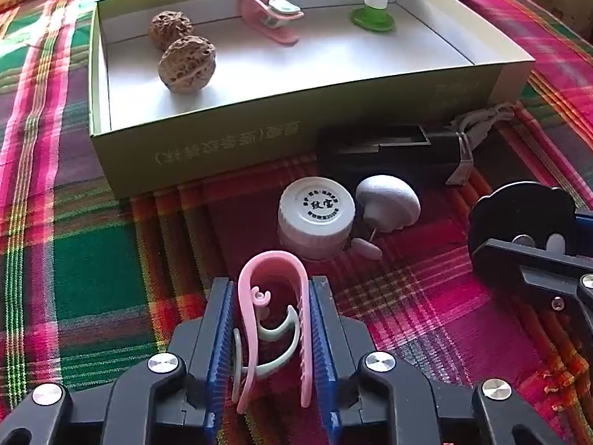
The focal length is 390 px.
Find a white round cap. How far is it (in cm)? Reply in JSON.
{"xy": [317, 207], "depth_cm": 13.2}
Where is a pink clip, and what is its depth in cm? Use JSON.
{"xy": [275, 316], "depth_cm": 11.8}
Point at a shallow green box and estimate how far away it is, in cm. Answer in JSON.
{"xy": [206, 147], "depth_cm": 14.7}
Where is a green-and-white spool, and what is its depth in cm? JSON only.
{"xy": [375, 7], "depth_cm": 24.1}
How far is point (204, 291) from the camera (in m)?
0.130
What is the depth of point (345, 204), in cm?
13.3
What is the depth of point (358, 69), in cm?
21.7
